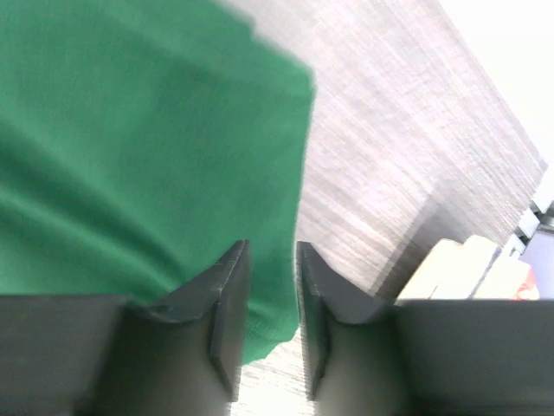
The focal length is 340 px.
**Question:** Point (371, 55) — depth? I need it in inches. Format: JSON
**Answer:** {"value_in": 8}

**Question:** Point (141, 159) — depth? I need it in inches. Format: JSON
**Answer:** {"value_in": 6}

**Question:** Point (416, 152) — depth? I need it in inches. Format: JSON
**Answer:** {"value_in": 9}

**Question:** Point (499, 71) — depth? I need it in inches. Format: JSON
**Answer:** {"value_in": 10}

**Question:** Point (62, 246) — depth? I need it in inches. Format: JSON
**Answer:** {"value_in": 6}

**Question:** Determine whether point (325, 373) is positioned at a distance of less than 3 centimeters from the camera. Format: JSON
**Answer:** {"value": false}

